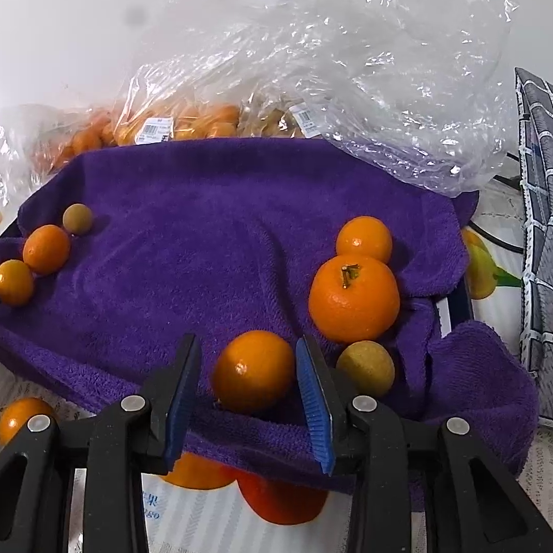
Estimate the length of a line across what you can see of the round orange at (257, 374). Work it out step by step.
True span ≈ 3.0 cm
Edges: (219, 355), (288, 390)
Span in the image = √((288 − 219)² + (390 − 355)²) = 77 px
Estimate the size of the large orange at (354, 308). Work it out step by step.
True span ≈ 3.8 cm
Edges: (349, 254), (357, 341)
Span in the image = √((357 − 349)² + (341 − 254)²) = 87 px
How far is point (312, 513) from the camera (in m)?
0.10
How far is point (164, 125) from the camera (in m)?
0.32
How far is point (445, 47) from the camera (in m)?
0.15
